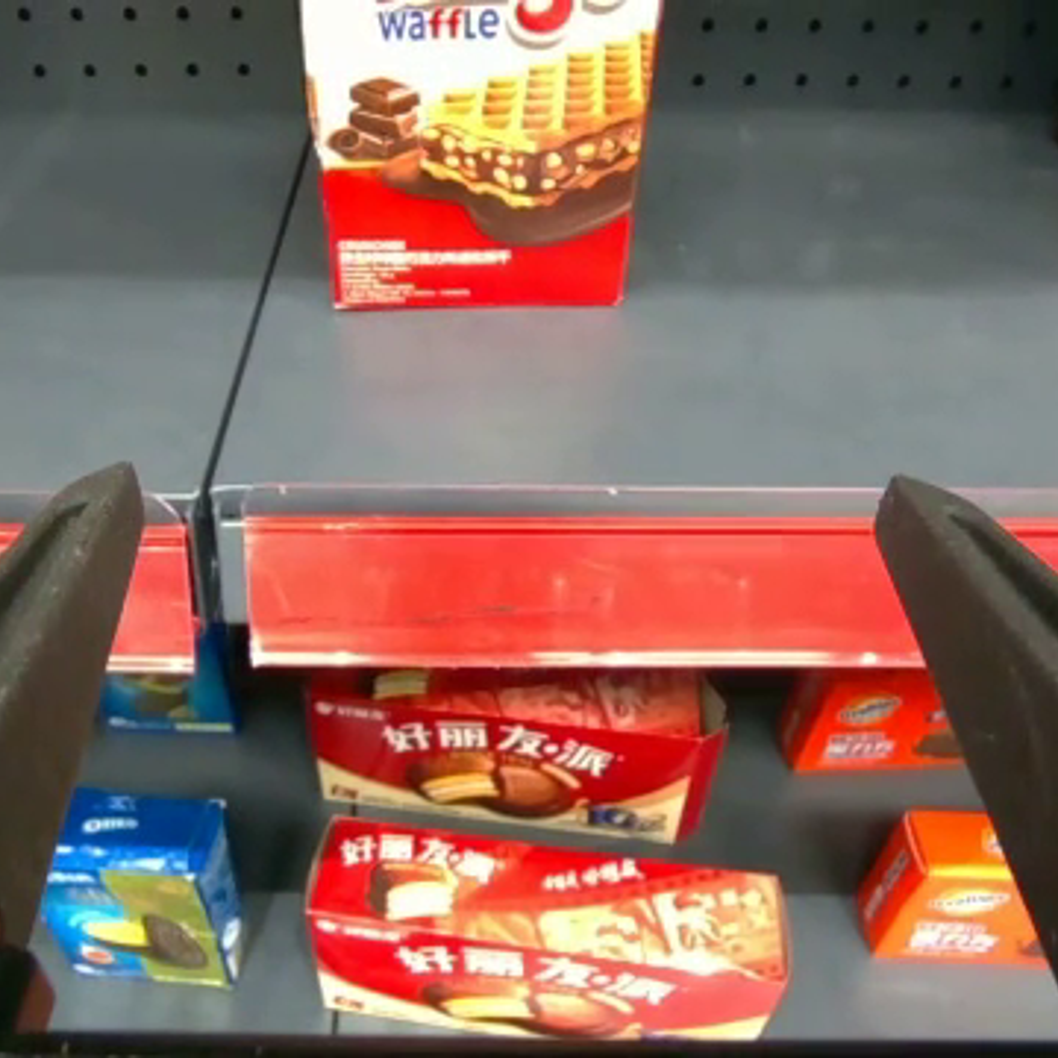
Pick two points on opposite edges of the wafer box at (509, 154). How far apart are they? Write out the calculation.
Real size ≈ 10.3 cm
Endpoints: (318, 154), (642, 154)
Size in the image = 642 − 318 = 324 px
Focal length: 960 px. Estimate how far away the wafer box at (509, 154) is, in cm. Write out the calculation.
Distance = focal length × real size ÷ size in the image = 960 × 10.3 ÷ 324 = 30.5 cm
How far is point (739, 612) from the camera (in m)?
0.271
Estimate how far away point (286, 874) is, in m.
0.619
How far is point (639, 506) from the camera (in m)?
0.268
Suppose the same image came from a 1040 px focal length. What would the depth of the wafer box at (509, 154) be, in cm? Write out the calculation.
Distance = focal length × real size ÷ size in the image = 1040 × 10.3 ÷ 324 = 33.1 cm
